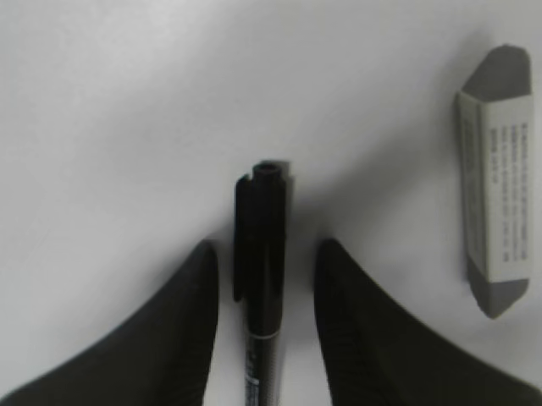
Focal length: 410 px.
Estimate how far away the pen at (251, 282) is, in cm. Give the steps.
True size: about 1.4 cm
Endpoints: (233, 281), (283, 284)
Apparent size = sqrt((283 - 233)^2 + (284 - 281)^2) = 50 px
Distance = focal length * true size / apparent size = 410 * 1.4 / 50 = 11.5 cm
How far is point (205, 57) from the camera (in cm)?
9.3
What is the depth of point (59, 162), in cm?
10.5
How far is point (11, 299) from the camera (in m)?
0.125
